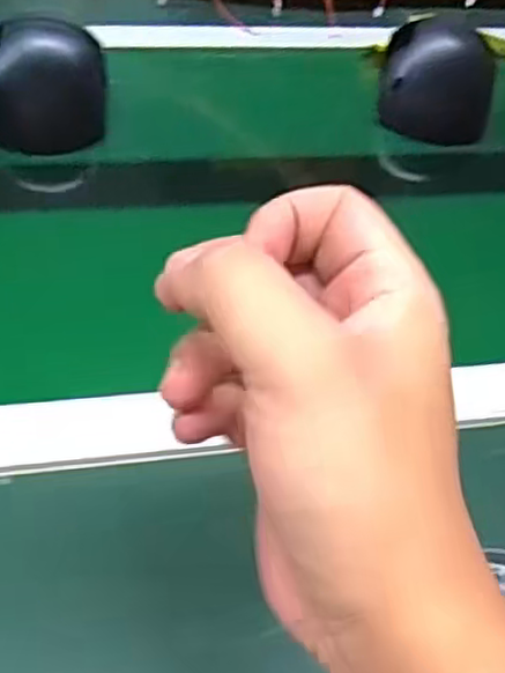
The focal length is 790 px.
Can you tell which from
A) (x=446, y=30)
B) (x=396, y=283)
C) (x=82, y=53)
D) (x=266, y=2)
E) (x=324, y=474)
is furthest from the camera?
(x=266, y=2)

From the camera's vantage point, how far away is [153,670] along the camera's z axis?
515 millimetres

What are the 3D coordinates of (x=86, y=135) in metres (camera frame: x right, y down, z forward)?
(-0.124, -0.149, 0.590)

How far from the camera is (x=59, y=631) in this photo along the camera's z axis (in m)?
0.510

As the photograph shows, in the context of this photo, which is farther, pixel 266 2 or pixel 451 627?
pixel 266 2

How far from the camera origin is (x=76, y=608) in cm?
51.8

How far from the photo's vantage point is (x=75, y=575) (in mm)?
521

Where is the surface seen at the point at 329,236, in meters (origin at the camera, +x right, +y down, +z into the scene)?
(0.022, -0.029, 0.232)

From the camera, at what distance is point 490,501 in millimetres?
420

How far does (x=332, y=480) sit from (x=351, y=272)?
6.9 centimetres

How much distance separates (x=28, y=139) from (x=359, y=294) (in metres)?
0.423

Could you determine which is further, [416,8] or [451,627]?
[416,8]

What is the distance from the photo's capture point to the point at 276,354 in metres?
0.181

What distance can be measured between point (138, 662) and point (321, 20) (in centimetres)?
59.1

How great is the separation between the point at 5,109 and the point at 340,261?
0.420m

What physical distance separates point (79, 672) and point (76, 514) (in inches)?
4.06

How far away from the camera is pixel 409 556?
0.589ft

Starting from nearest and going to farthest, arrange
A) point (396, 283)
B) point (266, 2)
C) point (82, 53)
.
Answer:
point (396, 283)
point (82, 53)
point (266, 2)

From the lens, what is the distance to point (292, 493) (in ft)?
0.593

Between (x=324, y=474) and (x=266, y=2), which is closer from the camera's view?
(x=324, y=474)

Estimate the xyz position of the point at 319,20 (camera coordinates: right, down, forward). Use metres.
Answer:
(0.063, -0.299, 0.766)

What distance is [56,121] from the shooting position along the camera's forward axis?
57.4 cm
